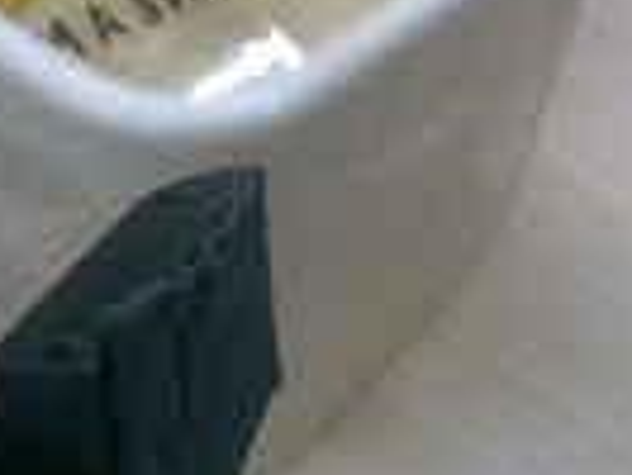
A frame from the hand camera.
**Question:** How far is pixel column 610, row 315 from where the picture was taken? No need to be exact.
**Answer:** About 307 millimeters

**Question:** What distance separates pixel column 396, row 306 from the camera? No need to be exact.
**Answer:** About 266 millimeters

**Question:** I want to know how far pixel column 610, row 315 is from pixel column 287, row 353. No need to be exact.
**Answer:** About 125 millimeters

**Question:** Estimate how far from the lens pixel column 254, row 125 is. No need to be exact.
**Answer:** About 153 millimeters

